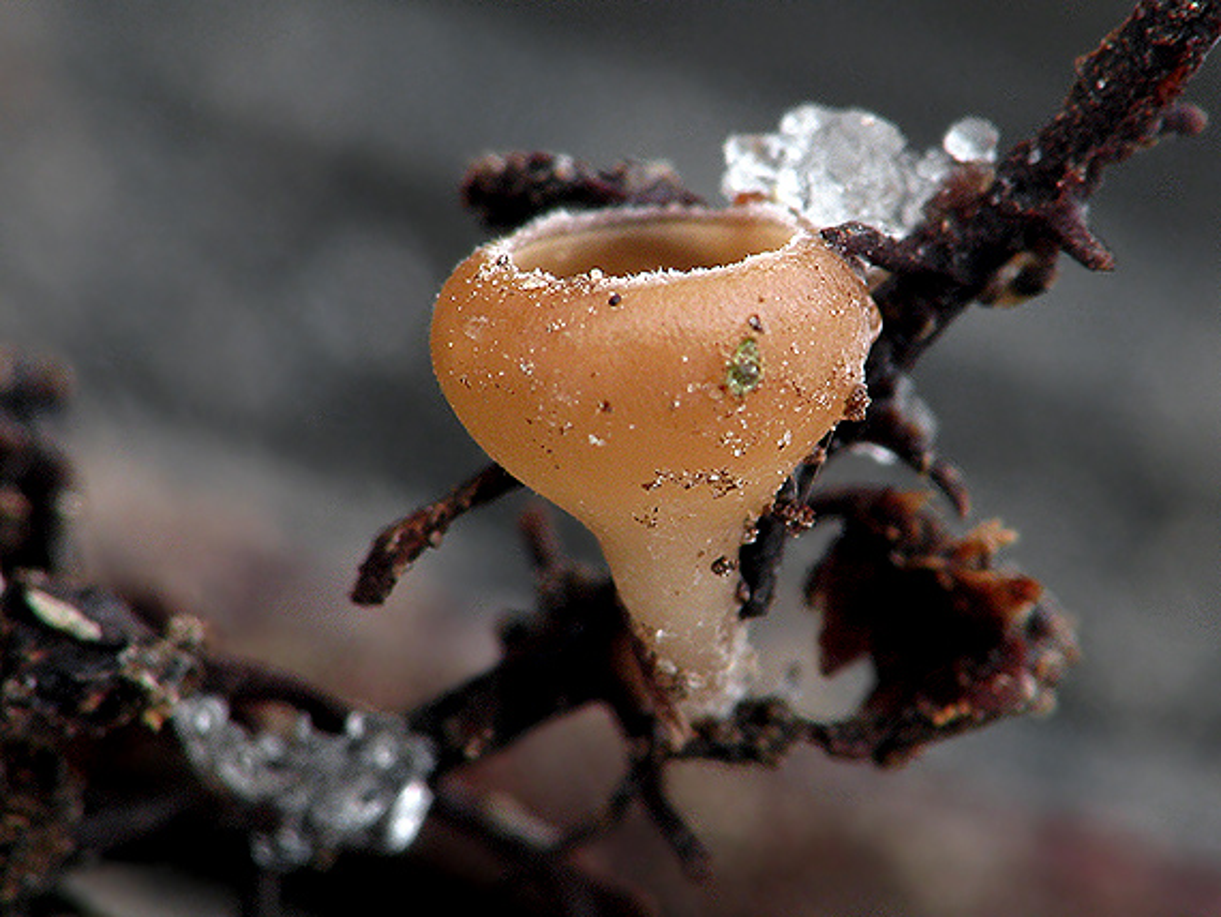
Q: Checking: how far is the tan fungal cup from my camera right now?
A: 3.9 cm
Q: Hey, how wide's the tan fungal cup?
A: 1.1 cm
